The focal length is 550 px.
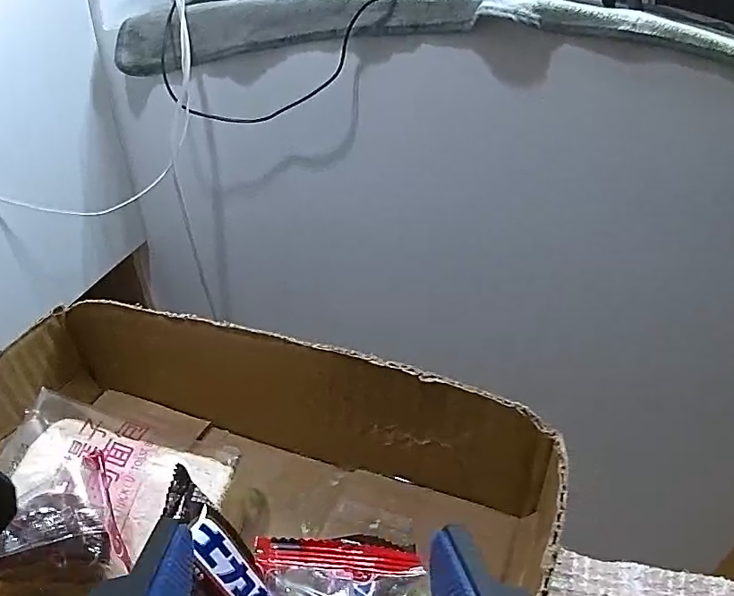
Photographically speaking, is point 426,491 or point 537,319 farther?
point 537,319

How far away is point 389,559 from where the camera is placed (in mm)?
162

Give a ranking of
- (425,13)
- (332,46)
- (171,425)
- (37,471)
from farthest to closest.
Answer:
1. (332,46)
2. (425,13)
3. (171,425)
4. (37,471)

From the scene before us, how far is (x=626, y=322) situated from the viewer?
0.57m

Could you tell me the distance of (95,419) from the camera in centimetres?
21.3

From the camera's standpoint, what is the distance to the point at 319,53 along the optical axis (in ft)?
1.77

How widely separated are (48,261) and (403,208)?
42.2 centimetres

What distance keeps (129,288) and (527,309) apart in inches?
22.44

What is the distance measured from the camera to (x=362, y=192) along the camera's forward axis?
0.61m

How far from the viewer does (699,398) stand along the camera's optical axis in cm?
57.9

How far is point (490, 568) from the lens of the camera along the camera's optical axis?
0.20 meters

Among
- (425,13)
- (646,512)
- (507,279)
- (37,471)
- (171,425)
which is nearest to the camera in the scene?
(37,471)

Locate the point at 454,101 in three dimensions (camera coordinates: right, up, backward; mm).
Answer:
(89, 197, -523)

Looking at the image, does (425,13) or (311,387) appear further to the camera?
(425,13)

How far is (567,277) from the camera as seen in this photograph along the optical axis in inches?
22.58

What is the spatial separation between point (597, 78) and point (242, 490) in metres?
0.46

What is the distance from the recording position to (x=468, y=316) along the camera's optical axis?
2.114ft

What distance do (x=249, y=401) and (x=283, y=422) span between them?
0.02 m

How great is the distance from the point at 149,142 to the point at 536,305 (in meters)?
0.52

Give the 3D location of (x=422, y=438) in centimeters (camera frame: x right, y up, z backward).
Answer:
(2.4, -5.8, -22.5)

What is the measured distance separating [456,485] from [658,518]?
657mm

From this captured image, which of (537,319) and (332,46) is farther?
(537,319)

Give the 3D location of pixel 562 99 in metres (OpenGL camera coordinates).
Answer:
(0.188, 0.194, -0.483)
